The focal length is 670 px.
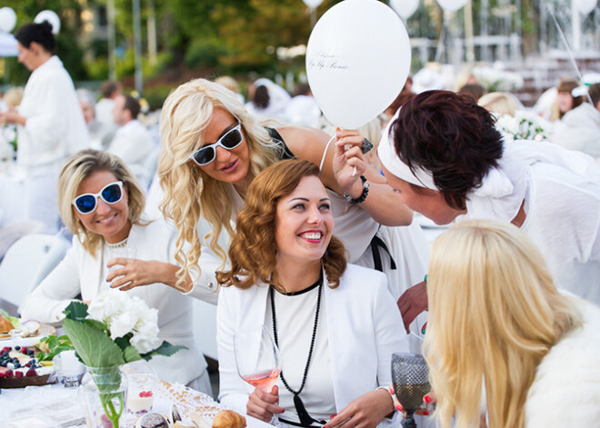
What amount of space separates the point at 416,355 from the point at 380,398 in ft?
1.81

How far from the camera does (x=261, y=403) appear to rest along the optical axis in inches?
79.4

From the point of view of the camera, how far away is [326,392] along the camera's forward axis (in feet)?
7.73

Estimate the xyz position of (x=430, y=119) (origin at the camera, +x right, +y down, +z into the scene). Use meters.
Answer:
(0.38, -0.28, 1.97)

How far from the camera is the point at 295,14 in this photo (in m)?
29.4

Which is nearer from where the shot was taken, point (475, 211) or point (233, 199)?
point (475, 211)

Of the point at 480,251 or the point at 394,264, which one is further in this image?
the point at 394,264

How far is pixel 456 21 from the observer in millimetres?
24938

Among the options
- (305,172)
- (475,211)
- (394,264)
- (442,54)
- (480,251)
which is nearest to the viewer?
(480,251)

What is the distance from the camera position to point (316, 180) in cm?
249

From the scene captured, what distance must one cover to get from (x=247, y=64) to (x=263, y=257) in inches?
1196

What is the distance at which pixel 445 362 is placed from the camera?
5.21ft

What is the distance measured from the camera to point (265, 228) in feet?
8.12

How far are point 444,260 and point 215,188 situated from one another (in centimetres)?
152

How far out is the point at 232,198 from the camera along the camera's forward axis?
2.97 metres

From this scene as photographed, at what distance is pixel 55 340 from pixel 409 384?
1.52 metres

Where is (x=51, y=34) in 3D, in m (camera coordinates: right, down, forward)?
(-2.22, -1.61, 5.98)

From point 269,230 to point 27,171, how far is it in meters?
4.24

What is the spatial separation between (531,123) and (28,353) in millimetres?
3355

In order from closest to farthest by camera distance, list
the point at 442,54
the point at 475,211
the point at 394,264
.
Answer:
the point at 475,211, the point at 394,264, the point at 442,54

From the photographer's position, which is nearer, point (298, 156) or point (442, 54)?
point (298, 156)

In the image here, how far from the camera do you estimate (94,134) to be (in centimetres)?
1061

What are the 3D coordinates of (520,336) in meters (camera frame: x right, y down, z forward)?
(0.51, 0.28, 1.54)
